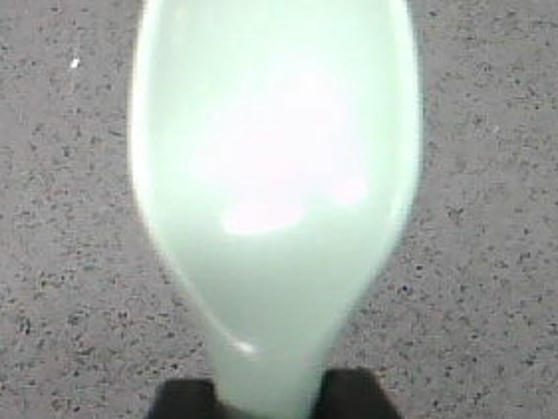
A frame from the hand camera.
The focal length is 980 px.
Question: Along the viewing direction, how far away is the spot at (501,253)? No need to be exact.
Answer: Around 0.44 metres

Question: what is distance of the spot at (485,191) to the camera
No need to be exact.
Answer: Around 0.45 metres

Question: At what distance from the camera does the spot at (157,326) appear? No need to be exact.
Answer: Around 0.42 metres

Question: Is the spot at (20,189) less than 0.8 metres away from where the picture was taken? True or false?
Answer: True

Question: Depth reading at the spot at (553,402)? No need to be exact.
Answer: Around 0.41 metres

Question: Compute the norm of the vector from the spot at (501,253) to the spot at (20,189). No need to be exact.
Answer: Around 0.22 metres

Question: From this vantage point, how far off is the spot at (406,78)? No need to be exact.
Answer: Around 0.13 metres

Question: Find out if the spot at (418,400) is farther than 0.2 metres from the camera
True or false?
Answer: True

